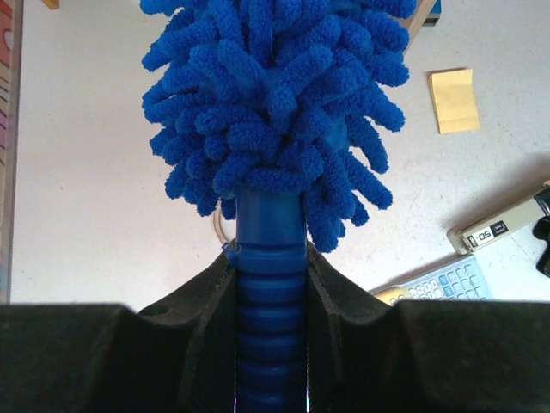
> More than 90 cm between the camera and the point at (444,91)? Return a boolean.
false
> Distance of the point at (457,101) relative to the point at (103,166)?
around 46.0 cm
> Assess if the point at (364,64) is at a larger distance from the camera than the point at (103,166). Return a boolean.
false
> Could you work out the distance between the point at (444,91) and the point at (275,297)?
around 41.7 cm
